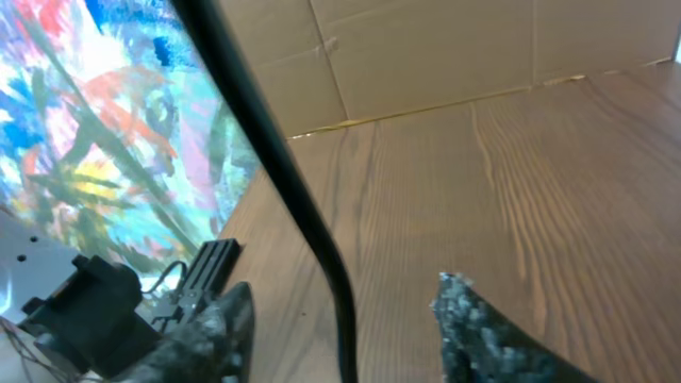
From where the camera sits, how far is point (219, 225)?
1.07 m

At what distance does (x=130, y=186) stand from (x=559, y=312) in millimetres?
1107

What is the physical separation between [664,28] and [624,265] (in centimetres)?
50.7

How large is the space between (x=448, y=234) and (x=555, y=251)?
0.12m

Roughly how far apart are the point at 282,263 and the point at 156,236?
0.85m

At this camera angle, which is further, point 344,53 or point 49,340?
point 344,53

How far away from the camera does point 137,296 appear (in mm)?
352

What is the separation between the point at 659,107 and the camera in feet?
1.70

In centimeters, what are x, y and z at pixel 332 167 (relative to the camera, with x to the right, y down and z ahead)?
(-0.9, -4.3, 66.9)

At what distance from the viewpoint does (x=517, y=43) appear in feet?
2.09

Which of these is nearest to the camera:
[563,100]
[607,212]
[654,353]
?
[654,353]

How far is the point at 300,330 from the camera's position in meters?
0.40

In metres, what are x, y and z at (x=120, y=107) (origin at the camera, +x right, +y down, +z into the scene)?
(-0.554, -0.210, 0.877)

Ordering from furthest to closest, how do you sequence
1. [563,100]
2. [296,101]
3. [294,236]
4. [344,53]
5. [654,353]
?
[296,101] > [344,53] > [563,100] > [294,236] > [654,353]

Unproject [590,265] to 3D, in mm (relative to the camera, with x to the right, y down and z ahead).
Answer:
(259, 77, 351)

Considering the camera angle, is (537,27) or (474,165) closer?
(474,165)

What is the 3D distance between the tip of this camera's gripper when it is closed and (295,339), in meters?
0.33

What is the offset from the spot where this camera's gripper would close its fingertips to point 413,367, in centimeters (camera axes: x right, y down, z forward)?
(7.2, 13.3, 22.9)

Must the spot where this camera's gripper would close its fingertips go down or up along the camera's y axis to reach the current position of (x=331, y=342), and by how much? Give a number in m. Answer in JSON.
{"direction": "down", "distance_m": 0.129}

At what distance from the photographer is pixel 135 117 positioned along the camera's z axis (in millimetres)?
886

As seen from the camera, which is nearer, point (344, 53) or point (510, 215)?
point (510, 215)

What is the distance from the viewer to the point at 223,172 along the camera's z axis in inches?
37.33

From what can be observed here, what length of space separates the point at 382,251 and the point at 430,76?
0.42 meters

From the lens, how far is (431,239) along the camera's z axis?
0.44 meters

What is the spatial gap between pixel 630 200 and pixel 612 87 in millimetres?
305

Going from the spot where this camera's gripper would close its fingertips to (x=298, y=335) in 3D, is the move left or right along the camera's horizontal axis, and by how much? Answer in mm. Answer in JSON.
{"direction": "left", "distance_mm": 44}

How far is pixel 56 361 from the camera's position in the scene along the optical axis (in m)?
0.31
